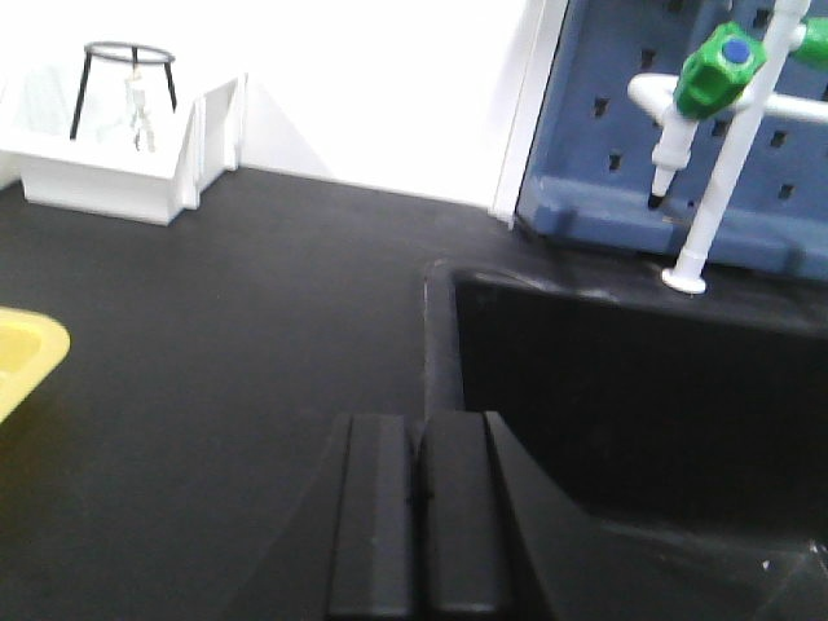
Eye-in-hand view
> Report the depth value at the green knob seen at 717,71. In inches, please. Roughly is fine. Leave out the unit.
15
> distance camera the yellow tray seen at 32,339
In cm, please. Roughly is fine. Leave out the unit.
36
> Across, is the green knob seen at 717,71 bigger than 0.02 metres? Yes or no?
yes
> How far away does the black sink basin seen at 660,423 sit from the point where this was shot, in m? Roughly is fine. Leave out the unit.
0.67
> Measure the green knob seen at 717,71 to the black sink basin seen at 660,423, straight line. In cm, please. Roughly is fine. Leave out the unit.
40
